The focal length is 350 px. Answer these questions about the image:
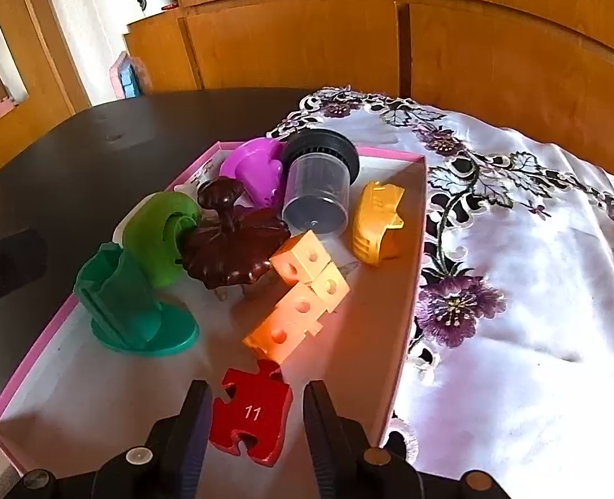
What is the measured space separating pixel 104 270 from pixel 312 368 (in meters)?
0.121

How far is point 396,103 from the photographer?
1.364 feet

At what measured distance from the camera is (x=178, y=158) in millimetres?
369

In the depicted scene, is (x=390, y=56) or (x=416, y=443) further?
(x=390, y=56)

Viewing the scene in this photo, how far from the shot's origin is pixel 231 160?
0.822ft

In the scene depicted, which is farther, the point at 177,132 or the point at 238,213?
the point at 177,132

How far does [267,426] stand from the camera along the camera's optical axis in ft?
0.432

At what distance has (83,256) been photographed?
259 mm

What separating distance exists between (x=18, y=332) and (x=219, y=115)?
375 mm

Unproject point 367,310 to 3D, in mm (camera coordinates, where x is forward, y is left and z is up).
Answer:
(191, -34, -33)

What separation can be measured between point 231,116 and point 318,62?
0.176 metres

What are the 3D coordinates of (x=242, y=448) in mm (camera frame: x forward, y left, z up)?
(138, 27, -90)

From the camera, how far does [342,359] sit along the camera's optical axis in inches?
6.66

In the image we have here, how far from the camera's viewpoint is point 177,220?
200 mm

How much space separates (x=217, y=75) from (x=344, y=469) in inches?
26.11

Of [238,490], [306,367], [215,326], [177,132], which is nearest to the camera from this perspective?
[238,490]

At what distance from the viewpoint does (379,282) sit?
203 mm
